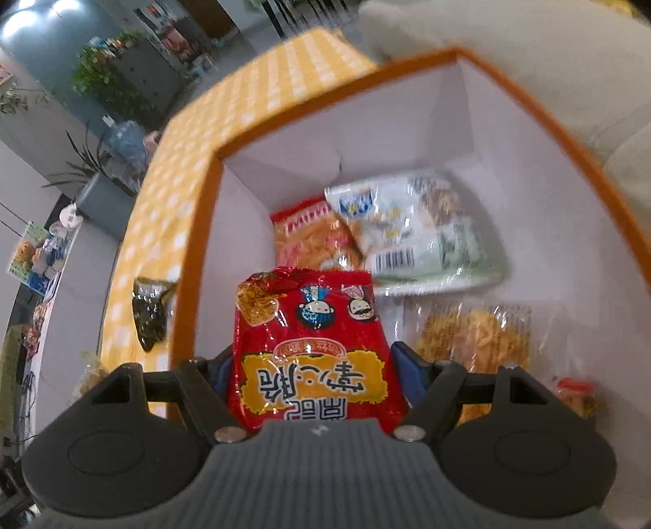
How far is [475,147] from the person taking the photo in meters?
0.230

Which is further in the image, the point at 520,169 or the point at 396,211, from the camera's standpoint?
the point at 396,211

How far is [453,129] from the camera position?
22.5 cm

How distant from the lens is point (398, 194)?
22.5 centimetres

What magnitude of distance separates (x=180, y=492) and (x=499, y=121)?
0.224m

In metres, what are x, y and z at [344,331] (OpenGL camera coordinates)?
(0.009, -0.024, -0.122)

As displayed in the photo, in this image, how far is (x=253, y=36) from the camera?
10.270 ft

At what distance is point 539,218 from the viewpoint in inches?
5.95

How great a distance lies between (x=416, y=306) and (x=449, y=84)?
17.3 cm

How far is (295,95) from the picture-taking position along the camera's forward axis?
0.479 metres

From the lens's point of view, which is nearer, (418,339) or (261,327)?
(261,327)

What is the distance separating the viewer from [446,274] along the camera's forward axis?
0.191 metres

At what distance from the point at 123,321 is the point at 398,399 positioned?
437 millimetres

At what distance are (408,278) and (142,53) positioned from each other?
3874 mm

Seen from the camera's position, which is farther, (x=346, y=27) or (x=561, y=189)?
(x=346, y=27)

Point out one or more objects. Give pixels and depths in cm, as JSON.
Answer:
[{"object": "red noodle-snack packet", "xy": [309, 346], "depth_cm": 11.5}, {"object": "orange box", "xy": [195, 252], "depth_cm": 18.3}]

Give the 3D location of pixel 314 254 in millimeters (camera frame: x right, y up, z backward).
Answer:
(-5, 15, -238)

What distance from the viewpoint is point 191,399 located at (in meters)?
0.068
